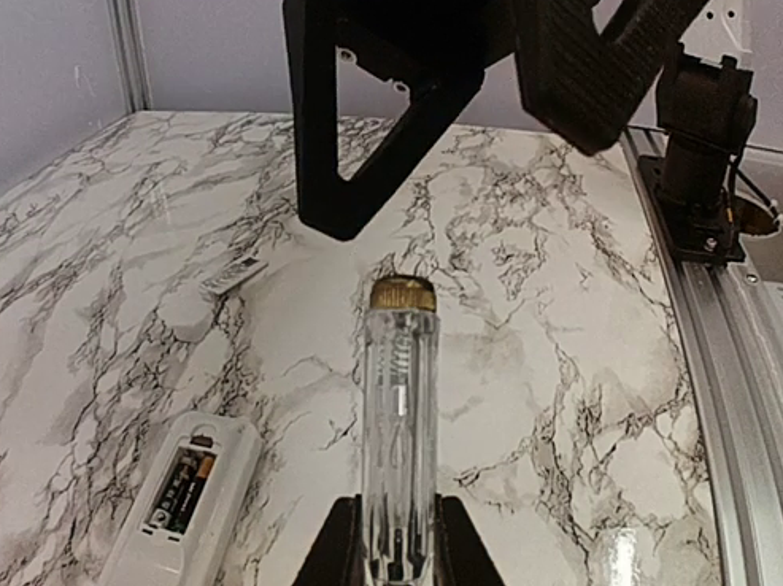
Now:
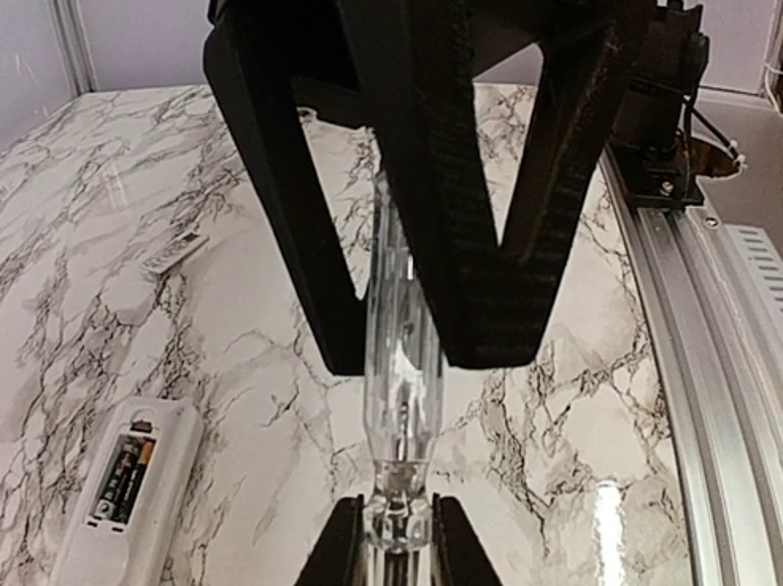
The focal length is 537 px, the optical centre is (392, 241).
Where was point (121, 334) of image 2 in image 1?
[178, 349]
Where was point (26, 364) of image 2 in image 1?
[78, 370]
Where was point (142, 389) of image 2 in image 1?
[198, 405]
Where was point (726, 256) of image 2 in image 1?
[765, 312]
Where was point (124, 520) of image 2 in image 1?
[181, 530]
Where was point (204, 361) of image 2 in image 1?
[262, 382]
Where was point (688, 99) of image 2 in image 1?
[734, 159]
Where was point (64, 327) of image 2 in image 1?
[119, 338]
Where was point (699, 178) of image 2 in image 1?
[742, 236]
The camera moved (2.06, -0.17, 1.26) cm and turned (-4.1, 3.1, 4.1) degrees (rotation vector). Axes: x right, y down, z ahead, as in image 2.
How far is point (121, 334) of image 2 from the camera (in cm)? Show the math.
Same point in image 1: (178, 349)
Lens distortion: too large to triangulate
Depth ≈ 30.7 cm
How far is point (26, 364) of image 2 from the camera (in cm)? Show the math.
Same point in image 1: (78, 370)
Lens distortion: too large to triangulate
Depth ≈ 28.4 cm
